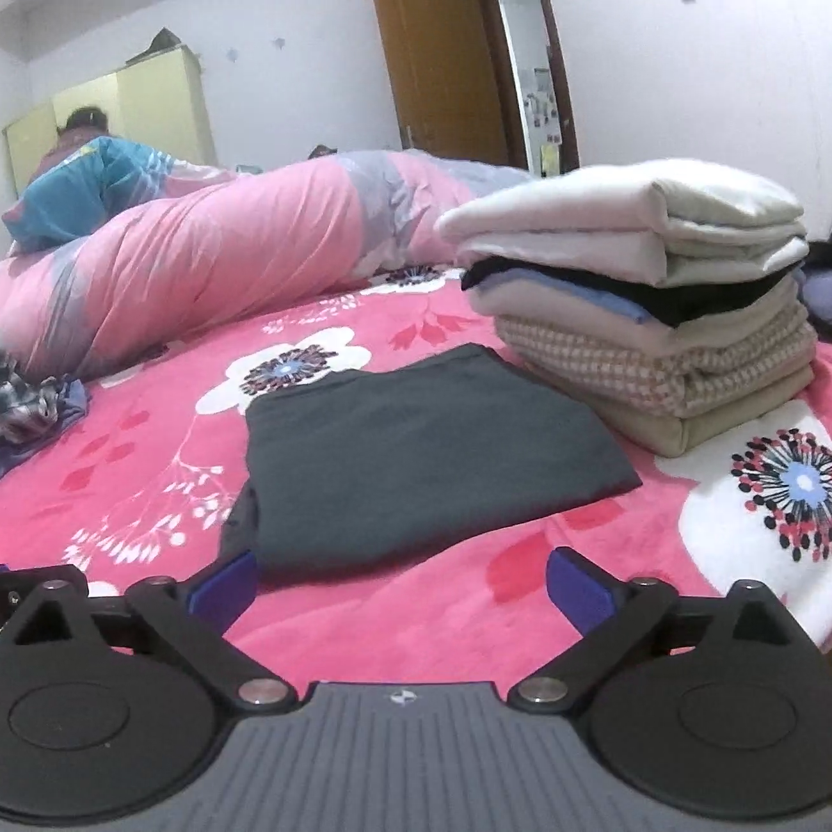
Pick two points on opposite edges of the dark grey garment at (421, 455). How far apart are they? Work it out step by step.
True span: about 27.7 cm
Edge pixels: (240, 495), (597, 418)
Apparent span = sqrt((597 - 240)^2 + (495 - 418)^2) = 365 px
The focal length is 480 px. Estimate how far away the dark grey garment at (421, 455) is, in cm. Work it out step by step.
Distance from the camera = focal length * true span / apparent span = 480 * 27.7 / 365 = 36.4 cm
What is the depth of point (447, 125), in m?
2.035
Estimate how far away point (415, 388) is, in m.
0.436
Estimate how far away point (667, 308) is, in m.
0.243
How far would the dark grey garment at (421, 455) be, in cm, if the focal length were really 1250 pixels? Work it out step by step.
Distance from the camera = focal length * true span / apparent span = 1250 * 27.7 / 365 = 94.9 cm
